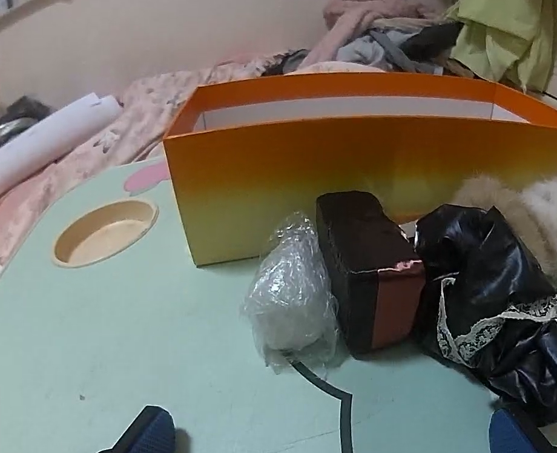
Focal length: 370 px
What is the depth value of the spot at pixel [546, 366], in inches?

Maybe 3.5 inches.

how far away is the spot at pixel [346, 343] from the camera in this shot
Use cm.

The camera is 13.5 centimetres from the spot at pixel [346, 343].

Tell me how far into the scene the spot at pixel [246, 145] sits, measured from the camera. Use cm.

15.3 centimetres.

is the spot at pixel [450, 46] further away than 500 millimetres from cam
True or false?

True

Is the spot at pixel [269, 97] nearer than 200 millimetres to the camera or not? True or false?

False

